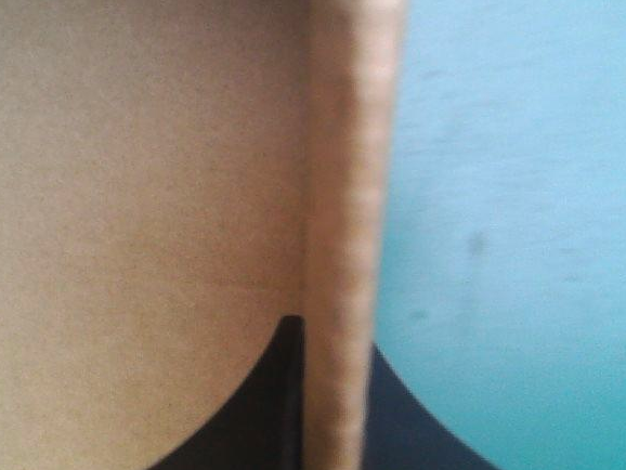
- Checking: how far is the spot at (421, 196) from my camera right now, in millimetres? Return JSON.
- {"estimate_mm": 225}
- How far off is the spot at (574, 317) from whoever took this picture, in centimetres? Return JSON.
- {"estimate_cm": 23.3}
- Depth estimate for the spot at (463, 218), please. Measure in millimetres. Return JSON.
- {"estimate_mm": 226}
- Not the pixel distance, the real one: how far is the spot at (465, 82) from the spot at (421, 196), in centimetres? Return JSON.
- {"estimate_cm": 4.9}
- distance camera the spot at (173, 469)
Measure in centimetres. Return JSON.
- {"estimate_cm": 6.6}
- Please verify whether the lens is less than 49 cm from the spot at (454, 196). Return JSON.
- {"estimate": true}
